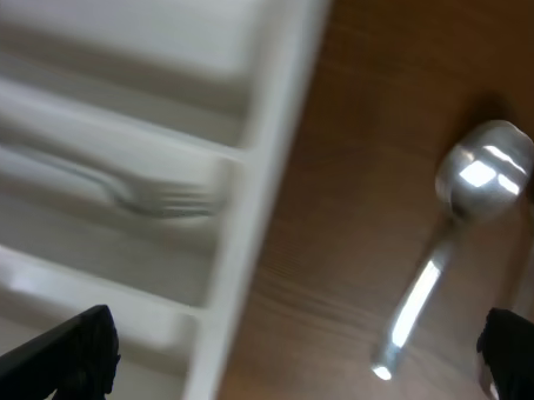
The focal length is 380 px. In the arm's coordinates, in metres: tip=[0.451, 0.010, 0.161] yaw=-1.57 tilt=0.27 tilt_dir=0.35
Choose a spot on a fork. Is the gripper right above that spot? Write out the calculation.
Fork: at (157, 199)
Where the gripper would land: (322, 194)
Gap right in the picture ≈ -0.119 m
Gap up in the picture ≈ -0.007 m
Picture right, in the arm's axes = (cos(yaw), sin(yaw)) = (cos(-1.57), sin(-1.57)) = (0.001, -1.000)
Picture up, in the arm's axes = (-sin(yaw), cos(yaw)) = (1.000, 0.001)
Move = gap right * picture right + gap up * picture up = -0.119 * (0.001, -1.000) + (-0.007) * (1.000, 0.001) = (-0.007, 0.119) m
New position = tip + move = (0.451, 0.010) + (-0.007, 0.119) = (0.444, 0.129) m
Length of the move = sqrt((-0.007)^2 + 0.119^2) = 0.119 m
Lined up (within 0.02 m)? 0.119 >= 0.02, so no
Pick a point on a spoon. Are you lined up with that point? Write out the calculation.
Spoon: at (486, 166)
Where the gripper would land: (322, 194)
Gap right in the picture ≈ 0.100 m
Gap up in the picture ≈ 0.023 m
Picture right, in the arm's axes = (cos(yaw), sin(yaw)) = (cos(-1.57), sin(-1.57)) = (0.001, -1.000)
Picture up, in the arm's axes = (-sin(yaw), cos(yaw)) = (1.000, 0.001)
Move = gap right * picture right + gap up * picture up = 0.100 * (0.001, -1.000) + 0.023 * (1.000, 0.001) = (0.023, -0.100) m
New position = tip + move = (0.451, 0.010) + (0.023, -0.100) = (0.474, -0.090) m
Length of the move = sqrt(0.023^2 + (-0.100)^2) = 0.103 m
Lined up (within 0.02 m)? 0.103 >= 0.02, so no
